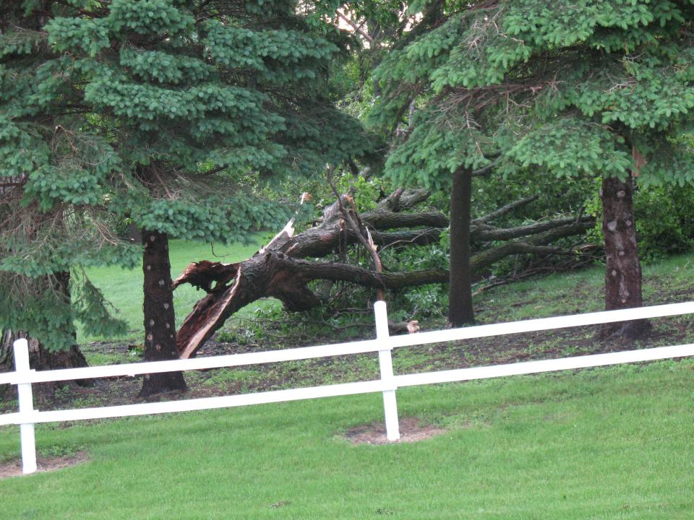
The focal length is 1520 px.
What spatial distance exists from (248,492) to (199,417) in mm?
5460

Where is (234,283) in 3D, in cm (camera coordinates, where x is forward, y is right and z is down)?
(2262, -167, 35)

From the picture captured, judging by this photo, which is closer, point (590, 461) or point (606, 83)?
point (590, 461)

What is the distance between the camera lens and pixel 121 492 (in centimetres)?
1284

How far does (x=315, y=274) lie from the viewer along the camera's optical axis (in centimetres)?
2484

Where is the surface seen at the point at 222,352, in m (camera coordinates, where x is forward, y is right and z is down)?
(26.09, -2.14, 1.58)

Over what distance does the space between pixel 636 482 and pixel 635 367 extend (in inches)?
247

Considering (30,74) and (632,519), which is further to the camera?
(30,74)

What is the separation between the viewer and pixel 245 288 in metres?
22.8

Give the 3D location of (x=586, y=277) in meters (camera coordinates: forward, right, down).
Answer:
(29.28, 4.61, 0.34)

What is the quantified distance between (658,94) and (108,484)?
614 centimetres

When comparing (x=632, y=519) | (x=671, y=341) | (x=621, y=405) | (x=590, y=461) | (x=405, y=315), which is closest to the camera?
(x=632, y=519)

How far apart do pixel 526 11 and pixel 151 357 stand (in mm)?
7147

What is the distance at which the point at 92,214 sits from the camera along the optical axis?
15641 mm

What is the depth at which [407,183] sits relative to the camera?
16.2m

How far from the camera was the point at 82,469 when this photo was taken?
558 inches

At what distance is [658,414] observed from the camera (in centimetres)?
1362

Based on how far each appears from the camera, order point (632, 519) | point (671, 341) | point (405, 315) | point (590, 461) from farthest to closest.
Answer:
point (405, 315) > point (671, 341) > point (590, 461) > point (632, 519)

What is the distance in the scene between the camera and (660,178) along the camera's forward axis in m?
15.0

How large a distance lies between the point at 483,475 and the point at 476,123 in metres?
5.39

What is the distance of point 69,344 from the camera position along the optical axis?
54.5 feet

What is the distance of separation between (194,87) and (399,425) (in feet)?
13.0

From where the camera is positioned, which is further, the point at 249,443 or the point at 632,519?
the point at 249,443
